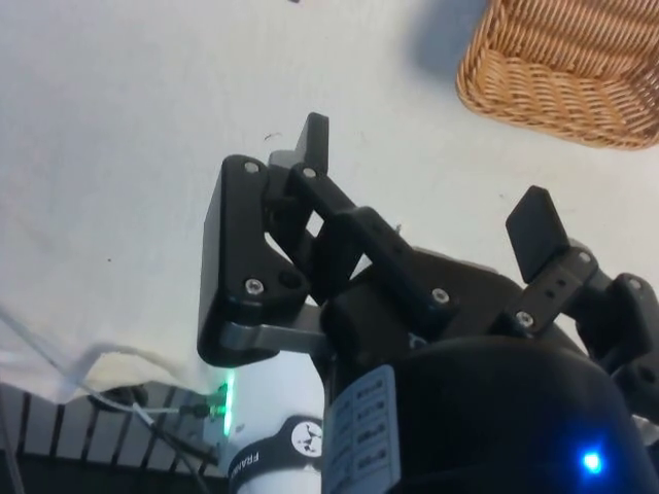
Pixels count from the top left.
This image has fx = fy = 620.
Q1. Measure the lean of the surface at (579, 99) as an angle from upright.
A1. 22°

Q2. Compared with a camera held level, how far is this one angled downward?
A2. 48°

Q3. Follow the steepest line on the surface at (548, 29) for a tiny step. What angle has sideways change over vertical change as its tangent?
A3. 85°

